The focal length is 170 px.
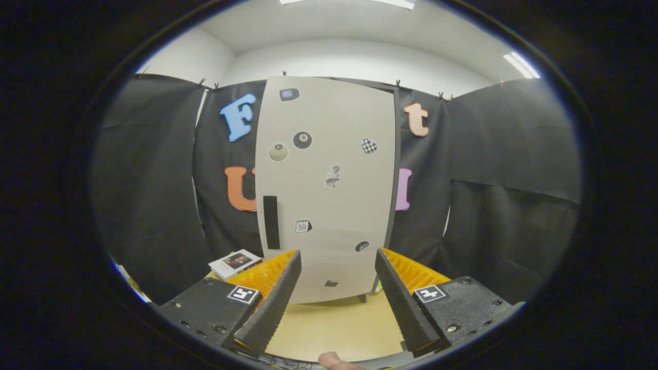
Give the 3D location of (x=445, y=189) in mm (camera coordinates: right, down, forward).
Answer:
(740, -18, 944)

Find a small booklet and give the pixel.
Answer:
[235, 262]

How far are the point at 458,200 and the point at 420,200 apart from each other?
0.925 feet

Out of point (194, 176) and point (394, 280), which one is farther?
point (194, 176)

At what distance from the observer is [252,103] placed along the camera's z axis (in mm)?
811

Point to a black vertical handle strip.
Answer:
(271, 222)

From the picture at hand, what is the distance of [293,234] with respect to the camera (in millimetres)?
323

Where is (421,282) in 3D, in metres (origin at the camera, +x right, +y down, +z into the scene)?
(0.057, 0.068, 0.083)

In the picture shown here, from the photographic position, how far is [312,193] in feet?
1.047

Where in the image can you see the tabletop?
[334,324]

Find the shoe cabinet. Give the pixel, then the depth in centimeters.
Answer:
[329,185], 32.6 centimeters

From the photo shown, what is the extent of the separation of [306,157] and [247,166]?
69.8cm

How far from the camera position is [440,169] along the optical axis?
93.3 cm

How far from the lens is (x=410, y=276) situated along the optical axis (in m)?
0.095

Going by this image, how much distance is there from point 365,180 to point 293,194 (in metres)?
0.151

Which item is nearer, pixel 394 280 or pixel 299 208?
pixel 394 280

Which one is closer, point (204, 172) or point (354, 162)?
point (354, 162)

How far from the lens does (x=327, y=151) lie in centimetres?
31.2

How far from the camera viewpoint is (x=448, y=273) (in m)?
0.845

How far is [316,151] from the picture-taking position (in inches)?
12.06

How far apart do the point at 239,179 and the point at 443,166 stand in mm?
1258
